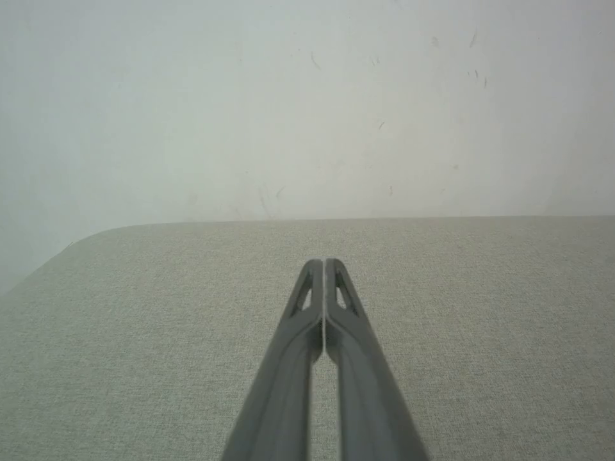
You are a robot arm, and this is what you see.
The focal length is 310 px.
distance camera to point (44, 57) = 23.0 inches.
the scuffed pale wall near (336, 95) depth from viewpoint = 22.5 inches.
distance camera to point (562, 266) = 12.9 inches.
point (180, 382) z-depth = 9.4 inches.
est. distance the scuffed pale wall near (336, 95) to point (180, 382) = 20.1 inches.
